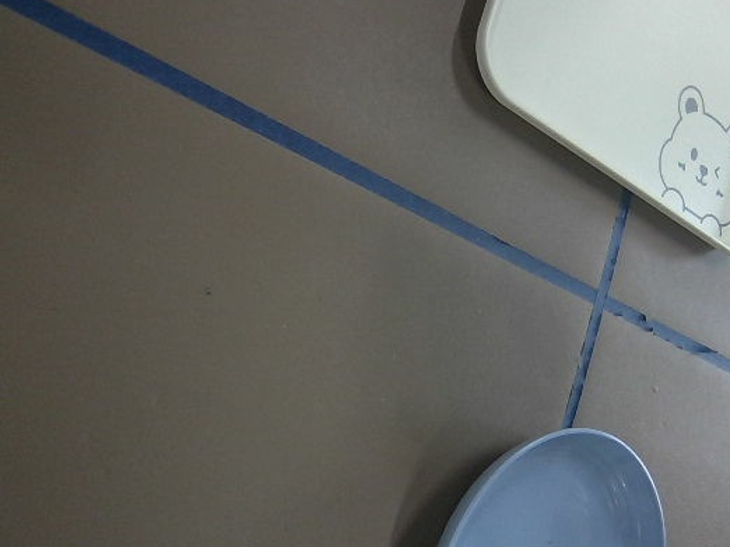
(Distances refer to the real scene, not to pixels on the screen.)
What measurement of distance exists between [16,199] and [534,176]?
11.09 inches

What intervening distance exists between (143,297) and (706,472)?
0.446 meters

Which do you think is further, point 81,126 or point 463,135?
point 463,135

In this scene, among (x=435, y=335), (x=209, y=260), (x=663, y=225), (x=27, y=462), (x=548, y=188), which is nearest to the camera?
(x=27, y=462)

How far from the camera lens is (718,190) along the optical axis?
495mm

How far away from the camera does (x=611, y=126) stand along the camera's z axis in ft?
1.410

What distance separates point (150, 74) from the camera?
0.278 metres

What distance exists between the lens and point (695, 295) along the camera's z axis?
489 mm

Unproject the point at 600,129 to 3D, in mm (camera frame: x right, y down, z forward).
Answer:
(153, -94, 424)

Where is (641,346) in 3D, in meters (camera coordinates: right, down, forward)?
(0.193, 0.051, 0.457)

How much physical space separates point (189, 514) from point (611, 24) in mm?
387

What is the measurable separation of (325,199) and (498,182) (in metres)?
0.116

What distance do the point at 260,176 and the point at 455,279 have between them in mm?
127

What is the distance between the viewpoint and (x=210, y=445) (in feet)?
0.971

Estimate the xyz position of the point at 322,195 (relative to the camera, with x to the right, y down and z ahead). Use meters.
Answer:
(-0.021, -0.039, 0.322)

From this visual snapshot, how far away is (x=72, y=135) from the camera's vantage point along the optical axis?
0.263 metres

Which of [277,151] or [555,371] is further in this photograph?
[555,371]

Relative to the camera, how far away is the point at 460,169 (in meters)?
0.367

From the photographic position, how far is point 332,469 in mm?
330

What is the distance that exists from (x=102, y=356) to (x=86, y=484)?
0.054 metres

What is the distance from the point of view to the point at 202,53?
0.289 m

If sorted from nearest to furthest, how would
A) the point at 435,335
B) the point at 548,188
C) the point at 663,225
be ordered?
the point at 435,335 < the point at 548,188 < the point at 663,225

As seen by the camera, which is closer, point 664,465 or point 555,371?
point 555,371
